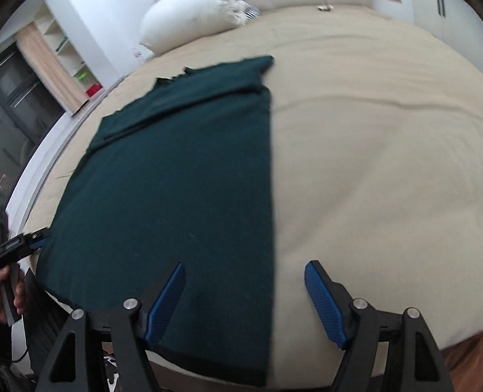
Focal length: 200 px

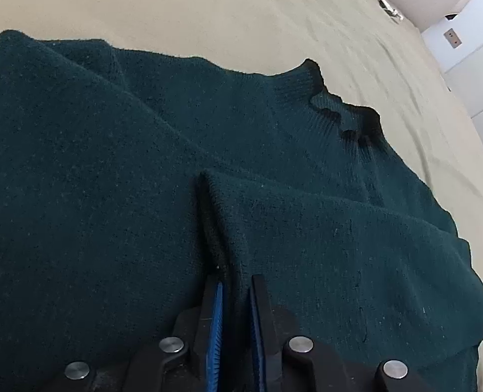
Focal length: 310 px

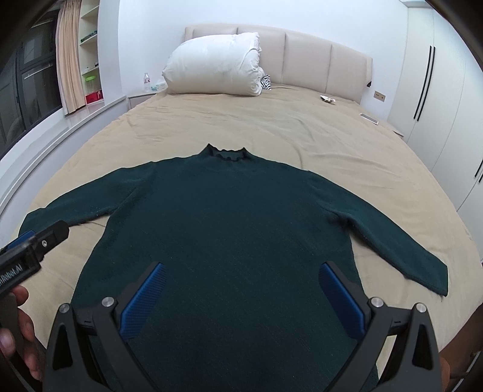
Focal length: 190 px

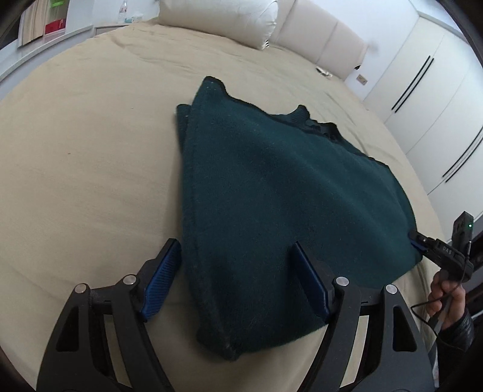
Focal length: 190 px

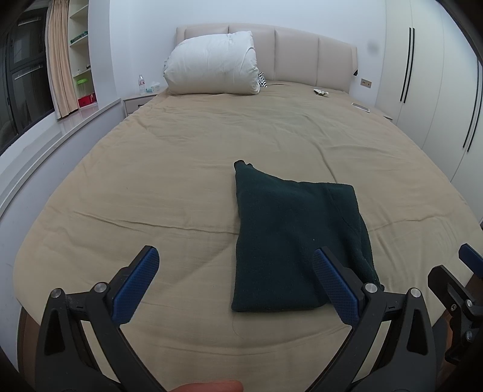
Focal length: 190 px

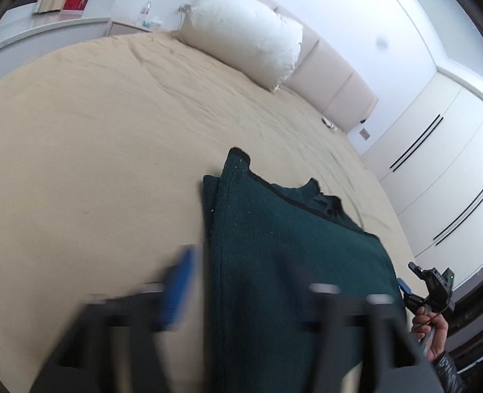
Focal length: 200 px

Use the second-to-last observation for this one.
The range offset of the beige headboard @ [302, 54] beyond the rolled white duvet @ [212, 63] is 18.8 inches.
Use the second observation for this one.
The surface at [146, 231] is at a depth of 4.1 inches.
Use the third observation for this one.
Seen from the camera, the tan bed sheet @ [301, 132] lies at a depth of 26.2 inches.
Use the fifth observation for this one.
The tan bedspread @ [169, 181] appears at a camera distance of 16.9 inches.
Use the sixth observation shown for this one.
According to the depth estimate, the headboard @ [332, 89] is 62.2 inches from the camera.
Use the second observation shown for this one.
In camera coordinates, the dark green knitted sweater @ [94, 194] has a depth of 3.8 inches.
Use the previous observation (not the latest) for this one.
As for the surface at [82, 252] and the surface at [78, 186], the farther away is the surface at [78, 186].
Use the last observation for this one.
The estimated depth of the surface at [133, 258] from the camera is 4.5 inches.
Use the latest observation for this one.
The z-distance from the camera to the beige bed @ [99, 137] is 6.0 inches.
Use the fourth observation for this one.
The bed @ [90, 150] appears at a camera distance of 4.8 inches.
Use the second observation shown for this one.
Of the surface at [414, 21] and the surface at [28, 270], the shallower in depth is the surface at [28, 270].
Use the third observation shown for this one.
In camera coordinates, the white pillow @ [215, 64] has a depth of 34.6 inches.
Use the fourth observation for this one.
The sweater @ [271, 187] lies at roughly 6.0 inches from the camera.
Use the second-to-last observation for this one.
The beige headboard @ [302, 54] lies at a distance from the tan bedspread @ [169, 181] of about 77.6 inches.
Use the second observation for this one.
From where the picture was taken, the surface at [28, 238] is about 3.1 inches away.
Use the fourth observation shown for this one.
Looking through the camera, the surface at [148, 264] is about 3.2 inches away.
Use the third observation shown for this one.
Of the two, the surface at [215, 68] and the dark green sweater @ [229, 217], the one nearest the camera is the dark green sweater @ [229, 217].
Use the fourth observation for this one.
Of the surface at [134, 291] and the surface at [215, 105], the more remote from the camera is the surface at [215, 105].
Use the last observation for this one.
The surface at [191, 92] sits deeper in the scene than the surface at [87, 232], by 9.6 inches.
